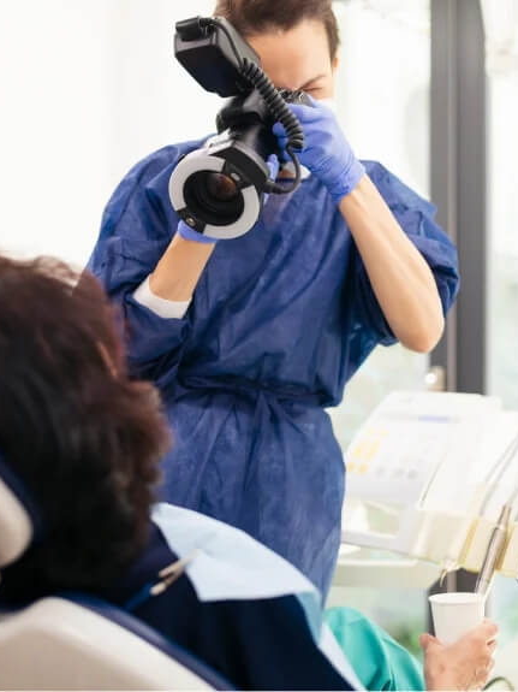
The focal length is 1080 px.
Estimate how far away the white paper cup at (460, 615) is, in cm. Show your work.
Endpoints: (431, 617), (485, 617)
True size ≈ 7.2 cm
Size in pixels = 485 - 431 = 54 px
Distance from the camera = focal length · true size / size in pixels = 1080 · 7.2 / 54 = 144.0 cm
